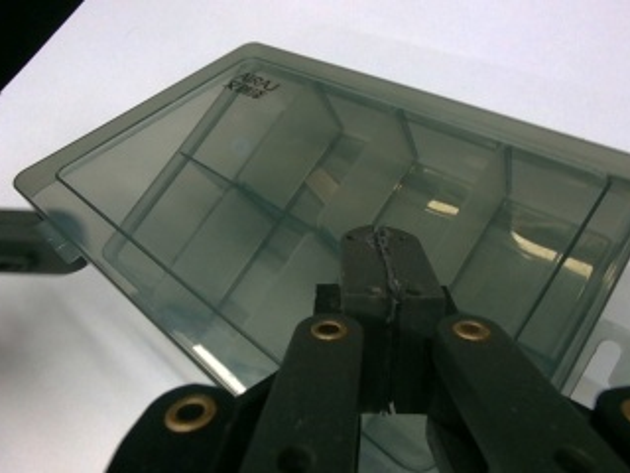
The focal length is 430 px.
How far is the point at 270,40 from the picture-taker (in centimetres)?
29.7

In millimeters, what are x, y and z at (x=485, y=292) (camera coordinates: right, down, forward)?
(71, 23, 175)

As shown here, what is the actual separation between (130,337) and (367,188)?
6.11 inches

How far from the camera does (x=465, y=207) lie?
151mm

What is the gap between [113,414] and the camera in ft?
0.739

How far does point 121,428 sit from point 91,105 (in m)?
0.254

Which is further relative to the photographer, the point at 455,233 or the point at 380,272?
the point at 455,233

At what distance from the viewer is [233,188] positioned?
0.199 m

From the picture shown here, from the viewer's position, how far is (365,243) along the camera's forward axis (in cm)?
10.3

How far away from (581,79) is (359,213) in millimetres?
125

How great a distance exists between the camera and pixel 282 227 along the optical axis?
0.227 meters

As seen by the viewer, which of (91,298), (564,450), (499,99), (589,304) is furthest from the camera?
(91,298)

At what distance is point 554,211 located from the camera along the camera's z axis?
6.77 inches

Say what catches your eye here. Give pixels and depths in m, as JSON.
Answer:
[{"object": "lid", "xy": [219, 178], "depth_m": 0.205}]

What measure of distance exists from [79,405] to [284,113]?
18.9cm

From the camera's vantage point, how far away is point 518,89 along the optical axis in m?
0.206

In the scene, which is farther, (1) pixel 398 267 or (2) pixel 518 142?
(2) pixel 518 142

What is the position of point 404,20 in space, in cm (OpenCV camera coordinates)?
(5.5, -13.1, 25.5)
